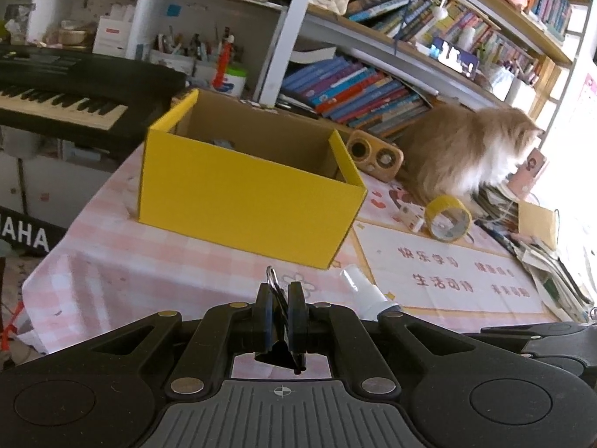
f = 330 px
Q1. Judging by the image, how wide do you think the yellow box located at <284, 196> is (millimetres)? Roughly is fine.
A1. 234 mm.

Q2. What is the depth value of the fluffy cat located at <456, 149> (millimetres)? Roughly is fine.
A2. 705 mm.

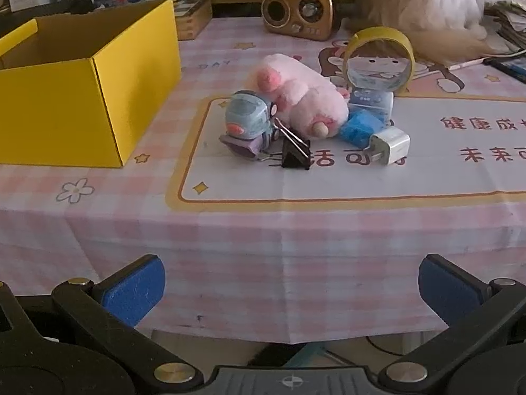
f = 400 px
Q3. Judging by the image, how wide do you think the pink plush toy located at <314, 107> is (millimetres)? Roughly is fine.
A3. 59 mm.

Q4. What is the depth value of the yellow tape roll located at <385, 35> (millimetres)? Roughly is fine.
A4. 441 mm.

